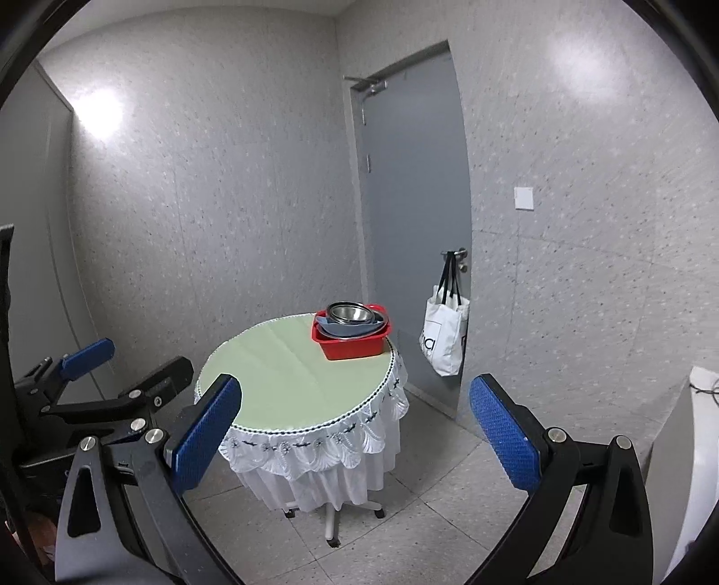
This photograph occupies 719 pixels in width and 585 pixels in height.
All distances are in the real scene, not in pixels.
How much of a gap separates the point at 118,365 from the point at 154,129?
1406 millimetres

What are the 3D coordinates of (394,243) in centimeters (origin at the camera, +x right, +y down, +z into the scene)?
(27.9, -37.1, 176.3)

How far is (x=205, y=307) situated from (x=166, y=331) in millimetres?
289

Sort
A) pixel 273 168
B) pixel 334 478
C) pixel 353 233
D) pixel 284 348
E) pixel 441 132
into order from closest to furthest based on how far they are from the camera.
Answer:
pixel 334 478 < pixel 284 348 < pixel 441 132 < pixel 273 168 < pixel 353 233

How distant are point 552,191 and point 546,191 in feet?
0.089

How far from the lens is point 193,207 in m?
1.301

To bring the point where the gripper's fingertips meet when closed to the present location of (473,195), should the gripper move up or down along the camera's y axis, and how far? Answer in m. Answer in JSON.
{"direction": "up", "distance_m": 0.501}

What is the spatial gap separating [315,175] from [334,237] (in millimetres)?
460

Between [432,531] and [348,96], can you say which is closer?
[432,531]

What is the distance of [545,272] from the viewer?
879mm

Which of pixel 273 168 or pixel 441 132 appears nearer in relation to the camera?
pixel 441 132

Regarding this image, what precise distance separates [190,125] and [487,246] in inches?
66.72

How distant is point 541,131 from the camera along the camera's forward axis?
692 mm

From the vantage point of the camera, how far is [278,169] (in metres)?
1.542

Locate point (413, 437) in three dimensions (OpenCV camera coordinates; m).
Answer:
(0.373, 0.823, 1.489)

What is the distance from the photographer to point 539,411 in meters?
0.999

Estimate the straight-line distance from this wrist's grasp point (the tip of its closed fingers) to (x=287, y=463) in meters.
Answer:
0.532

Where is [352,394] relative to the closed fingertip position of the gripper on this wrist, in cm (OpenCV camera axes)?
(0.1, 19.0, 50.6)

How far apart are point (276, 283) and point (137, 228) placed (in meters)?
0.943

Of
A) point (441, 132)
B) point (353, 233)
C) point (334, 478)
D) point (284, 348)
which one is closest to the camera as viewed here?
point (334, 478)

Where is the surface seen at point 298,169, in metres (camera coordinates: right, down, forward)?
(-0.341, -0.838, 1.619)

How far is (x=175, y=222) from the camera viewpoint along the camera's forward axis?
126.6 cm

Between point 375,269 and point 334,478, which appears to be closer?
point 334,478

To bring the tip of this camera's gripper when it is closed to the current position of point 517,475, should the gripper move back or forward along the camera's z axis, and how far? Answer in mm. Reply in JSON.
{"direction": "back", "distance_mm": 64}

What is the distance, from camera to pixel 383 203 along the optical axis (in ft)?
5.729

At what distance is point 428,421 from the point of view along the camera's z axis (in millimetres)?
1588

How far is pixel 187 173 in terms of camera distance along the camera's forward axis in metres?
1.225
